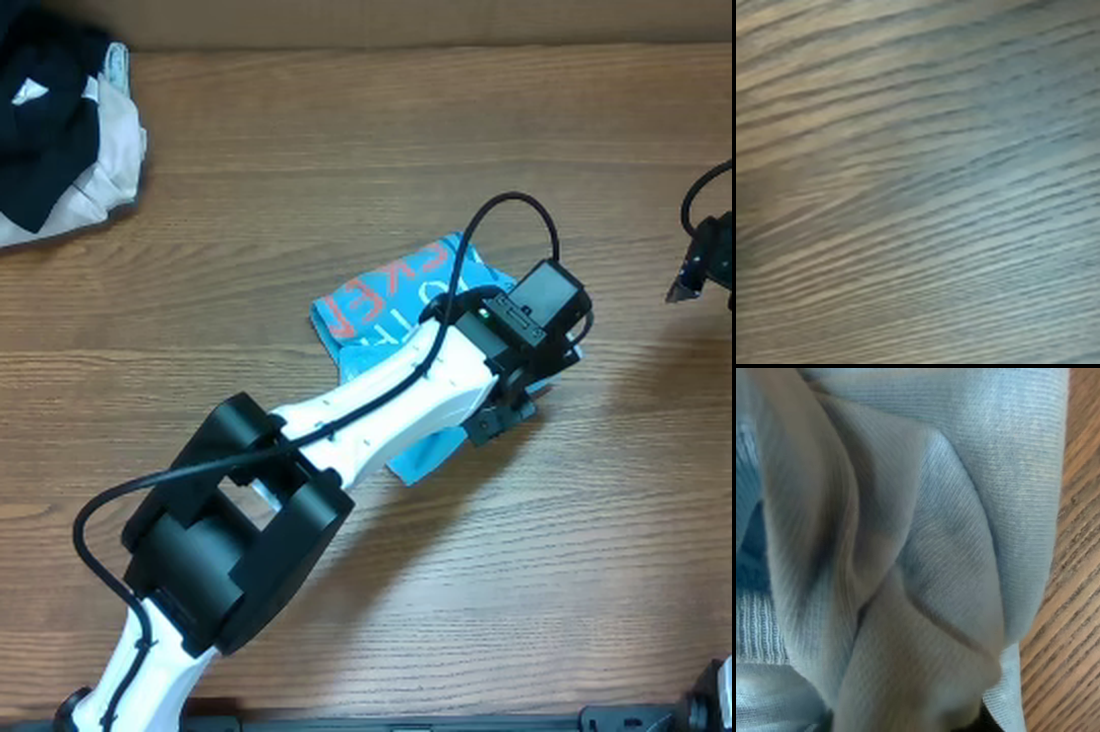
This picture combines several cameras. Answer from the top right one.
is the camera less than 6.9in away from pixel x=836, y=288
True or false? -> False.
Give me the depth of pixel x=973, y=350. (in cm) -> Somewhere near 27.7cm.
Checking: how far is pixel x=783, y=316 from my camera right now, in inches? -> It's roughly 11.2in from the lens.
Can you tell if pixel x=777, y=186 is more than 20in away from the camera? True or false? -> False.
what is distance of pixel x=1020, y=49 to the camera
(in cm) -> That's 20.5cm.
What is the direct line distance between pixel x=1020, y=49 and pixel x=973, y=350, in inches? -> Approximately 5.0in.
